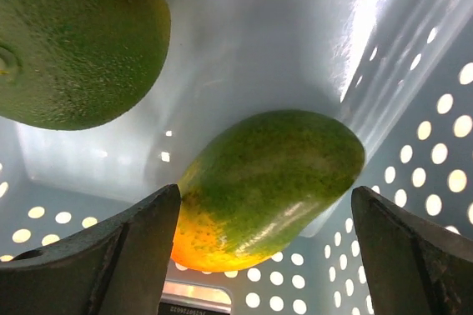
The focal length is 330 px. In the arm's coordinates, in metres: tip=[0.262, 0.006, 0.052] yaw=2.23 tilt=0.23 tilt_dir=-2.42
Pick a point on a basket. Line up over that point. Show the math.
Basket: at (402, 46)
Spot straight below the gripper: (266, 194)
Gap right in the picture: about 0.060 m
Gap up in the picture: about 0.056 m
Picture right, in the arm's axes = (cos(yaw), sin(yaw)) = (cos(2.23), sin(2.23)) = (-0.612, 0.790)
Picture up, in the arm's axes = (-sin(yaw), cos(yaw)) = (-0.790, -0.612)
Move = gap right * picture right + gap up * picture up = 0.060 * (-0.612, 0.790) + 0.056 * (-0.790, -0.612) = (-0.081, 0.013) m
New position = tip + move = (0.262, 0.006) + (-0.081, 0.013) = (0.181, 0.019) m
Distance to move = sqrt((-0.081)^2 + 0.013^2) = 0.082 m
Lined up already (within 0.02 m)? 0.082 >= 0.02, so no
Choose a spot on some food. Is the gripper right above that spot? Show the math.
Food: at (275, 169)
Spot straight below the gripper: (266, 194)
Gap right in the picture: about 0.004 m
Gap up in the picture: about 0.016 m
Picture right, in the arm's axes = (cos(yaw), sin(yaw)) = (cos(2.23), sin(2.23)) = (-0.612, 0.790)
Picture up, in the arm's axes = (-sin(yaw), cos(yaw)) = (-0.790, -0.612)
Move = gap right * picture right + gap up * picture up = 0.004 * (-0.612, 0.790) + 0.016 * (-0.790, -0.612) = (-0.015, -0.007) m
New position = tip + move = (0.262, 0.006) + (-0.015, -0.007) = (0.247, -0.001) m
Distance to move = sqrt((-0.015)^2 + (-0.007)^2) = 0.017 m
Lined up (within 0.02 m)? 0.017 < 0.02, so yes
